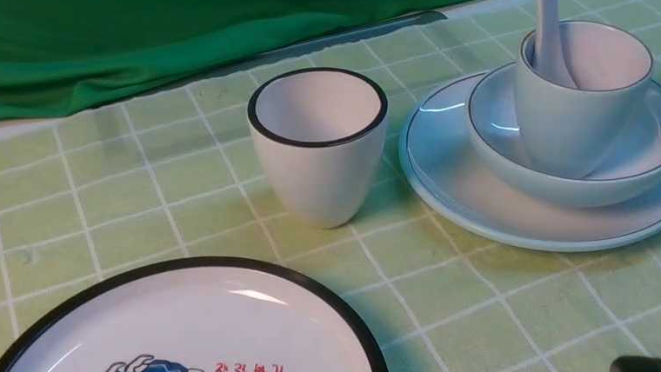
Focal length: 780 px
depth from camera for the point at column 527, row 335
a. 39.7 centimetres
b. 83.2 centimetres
a. 39.7 centimetres
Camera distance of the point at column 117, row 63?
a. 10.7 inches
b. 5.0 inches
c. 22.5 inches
c. 22.5 inches
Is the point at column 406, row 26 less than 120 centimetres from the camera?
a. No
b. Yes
b. Yes
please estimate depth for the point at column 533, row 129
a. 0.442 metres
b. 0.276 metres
a. 0.442 metres
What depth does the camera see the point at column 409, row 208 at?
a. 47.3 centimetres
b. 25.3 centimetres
a. 47.3 centimetres
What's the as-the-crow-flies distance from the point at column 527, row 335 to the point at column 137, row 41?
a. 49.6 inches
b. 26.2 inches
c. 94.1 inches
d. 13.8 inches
d. 13.8 inches
